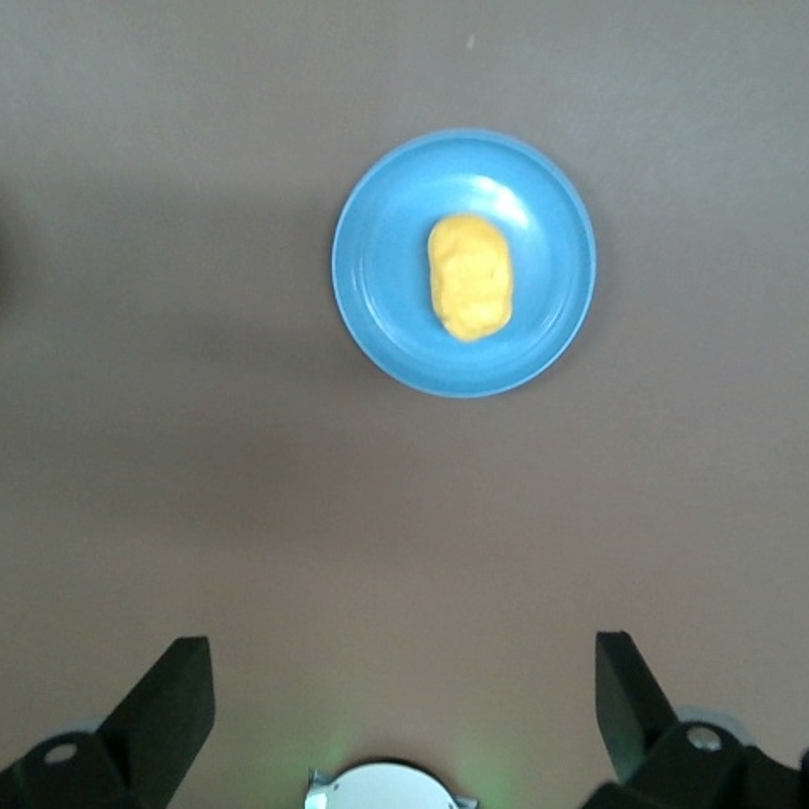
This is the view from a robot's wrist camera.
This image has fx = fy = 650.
required TCP move to reach the blue plate at (479, 172) (cm; use signs: + is left and down and forward)	-3.7, -19.4, 33.9
